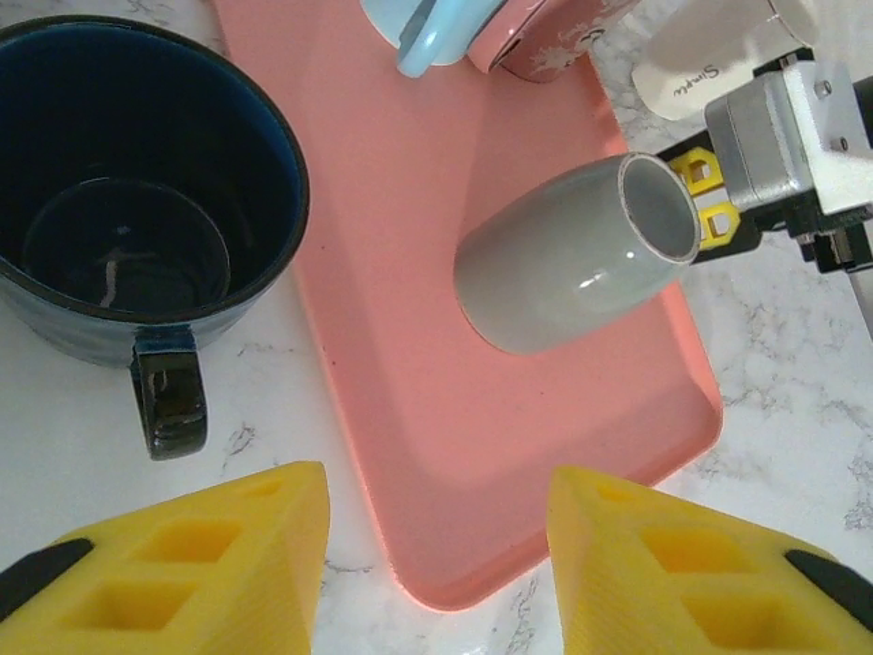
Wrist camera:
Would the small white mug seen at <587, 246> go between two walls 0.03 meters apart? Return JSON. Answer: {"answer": false}
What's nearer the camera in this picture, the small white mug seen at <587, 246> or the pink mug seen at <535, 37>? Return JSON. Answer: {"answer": "small white mug"}
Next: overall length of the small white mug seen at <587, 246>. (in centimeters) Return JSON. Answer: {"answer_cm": 11.9}
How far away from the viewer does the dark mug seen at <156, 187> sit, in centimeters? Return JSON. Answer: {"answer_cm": 21.5}
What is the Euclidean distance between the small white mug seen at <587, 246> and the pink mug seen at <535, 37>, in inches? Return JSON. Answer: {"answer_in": 7.1}
